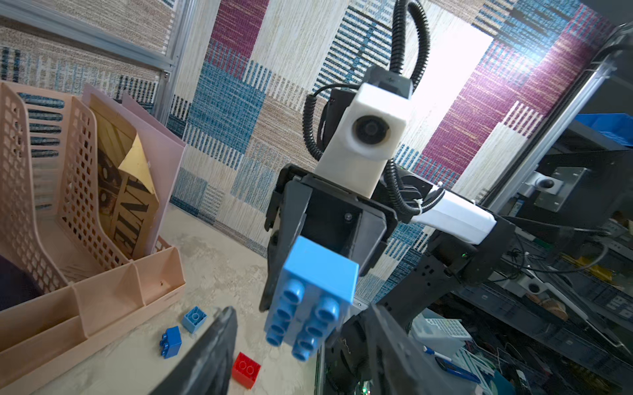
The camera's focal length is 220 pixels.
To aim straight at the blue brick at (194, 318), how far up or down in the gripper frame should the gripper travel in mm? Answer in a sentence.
To bring the jaws onto the blue brick at (194, 318) vertically in the wrist view, the gripper should travel 316 mm down.
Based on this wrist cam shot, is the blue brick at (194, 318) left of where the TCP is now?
yep
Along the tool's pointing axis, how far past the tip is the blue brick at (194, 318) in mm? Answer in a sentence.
Along the tool axis, the blue brick at (194, 318) sits beyond the tool tip by 219 mm.
